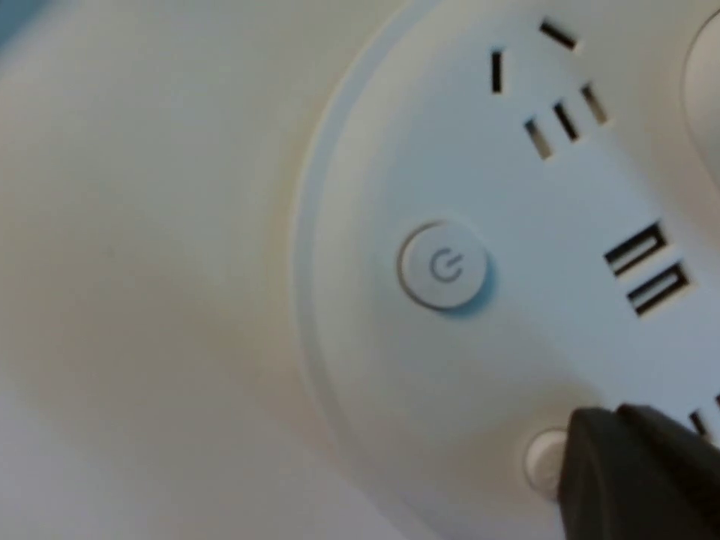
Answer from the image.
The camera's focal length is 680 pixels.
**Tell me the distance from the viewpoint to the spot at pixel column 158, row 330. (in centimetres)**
13.8

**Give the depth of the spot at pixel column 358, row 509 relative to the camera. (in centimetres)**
14.4

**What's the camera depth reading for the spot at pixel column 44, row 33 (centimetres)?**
13.6

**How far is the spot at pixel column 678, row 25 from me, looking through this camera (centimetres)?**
12.4

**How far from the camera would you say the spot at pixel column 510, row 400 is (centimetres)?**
11.8

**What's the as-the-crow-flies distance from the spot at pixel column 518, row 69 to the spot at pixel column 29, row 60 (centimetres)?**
9.5

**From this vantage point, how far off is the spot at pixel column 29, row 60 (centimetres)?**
13.5

